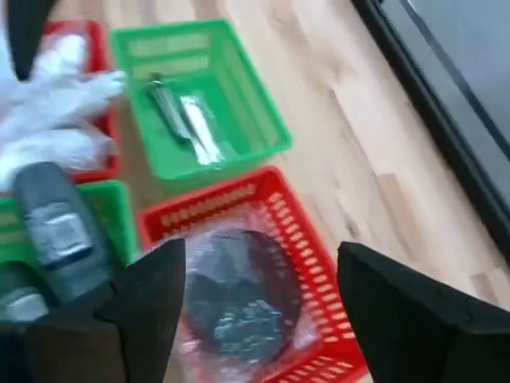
In image terms, the vertical direction the red basket near <330, 362> must move to reach the green basket near <191, 51> is up.
To avoid the green basket near <191, 51>, the gripper should sidestep right.
To reach the green basket near <191, 51>, the red basket near <330, 362> would have to move horizontally in the image, toward the left.
